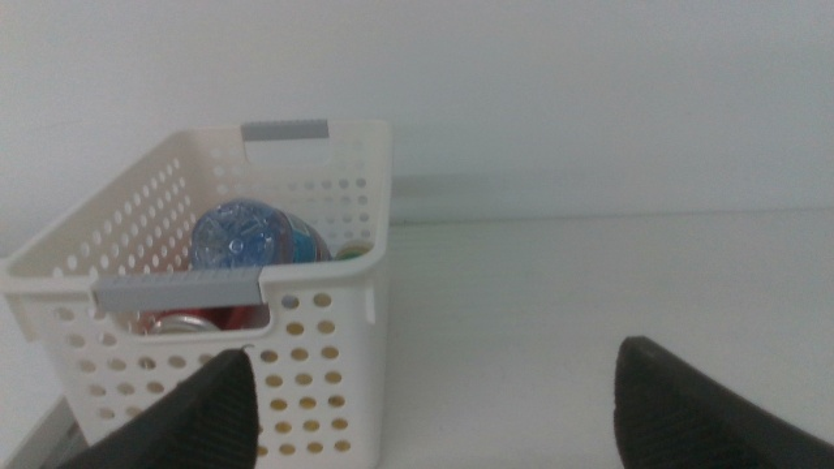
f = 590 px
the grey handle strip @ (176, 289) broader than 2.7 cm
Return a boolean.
False
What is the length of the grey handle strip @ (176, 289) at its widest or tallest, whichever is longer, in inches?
3 in
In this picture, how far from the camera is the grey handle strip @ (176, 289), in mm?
252 mm
